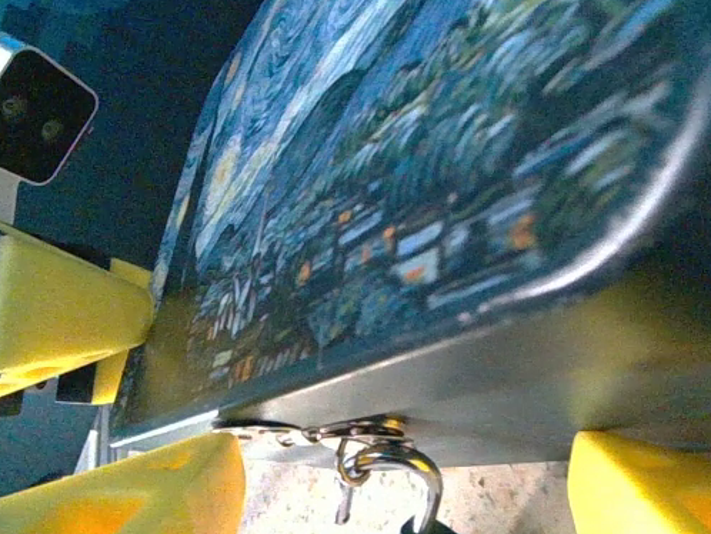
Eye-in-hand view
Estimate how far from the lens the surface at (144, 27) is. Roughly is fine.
63 centimetres

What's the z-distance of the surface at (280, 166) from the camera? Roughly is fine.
10 centimetres

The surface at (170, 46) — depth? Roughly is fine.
64 centimetres

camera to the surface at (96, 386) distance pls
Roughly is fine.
22 centimetres

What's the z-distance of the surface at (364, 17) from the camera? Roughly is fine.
9 centimetres

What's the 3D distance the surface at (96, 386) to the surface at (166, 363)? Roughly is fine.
11 centimetres

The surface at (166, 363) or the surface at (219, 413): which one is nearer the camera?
the surface at (219, 413)

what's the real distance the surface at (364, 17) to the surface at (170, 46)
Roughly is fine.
63 centimetres

